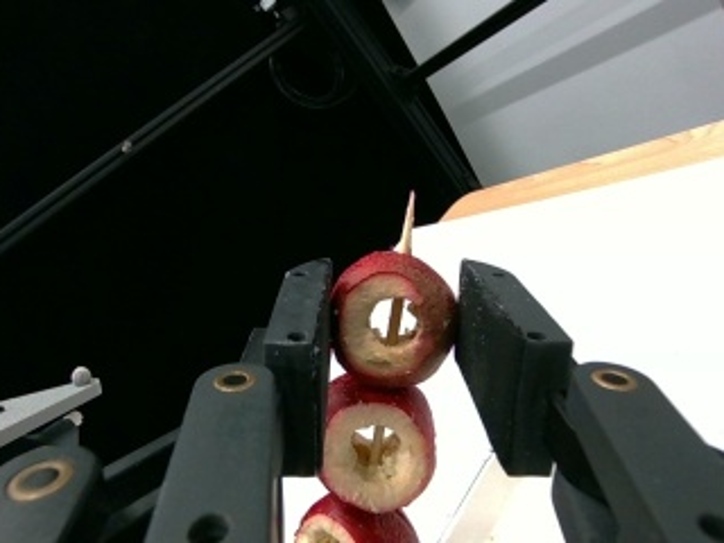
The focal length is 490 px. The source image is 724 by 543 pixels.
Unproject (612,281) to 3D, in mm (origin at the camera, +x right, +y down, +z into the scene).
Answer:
(157, 6, 311)

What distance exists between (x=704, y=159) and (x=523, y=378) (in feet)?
1.30

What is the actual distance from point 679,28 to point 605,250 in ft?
3.88

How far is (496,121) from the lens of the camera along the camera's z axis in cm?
167.6

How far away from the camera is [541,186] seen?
1.687ft

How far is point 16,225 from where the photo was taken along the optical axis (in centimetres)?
103.1

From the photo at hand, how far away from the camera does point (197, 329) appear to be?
1239 mm

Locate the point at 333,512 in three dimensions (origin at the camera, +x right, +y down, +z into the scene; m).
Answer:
(-0.006, 0.049, 0.099)

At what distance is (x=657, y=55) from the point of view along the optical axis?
1253 millimetres

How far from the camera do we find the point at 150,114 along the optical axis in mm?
1184

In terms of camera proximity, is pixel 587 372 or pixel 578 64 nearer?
pixel 587 372

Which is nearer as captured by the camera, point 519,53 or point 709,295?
point 709,295

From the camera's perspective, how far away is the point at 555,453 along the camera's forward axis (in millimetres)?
70

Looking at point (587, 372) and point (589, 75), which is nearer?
point (587, 372)

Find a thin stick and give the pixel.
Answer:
[408, 231]

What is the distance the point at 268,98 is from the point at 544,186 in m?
1.02

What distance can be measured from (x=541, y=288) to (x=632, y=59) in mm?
1246

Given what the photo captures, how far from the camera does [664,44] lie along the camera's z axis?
123.0cm
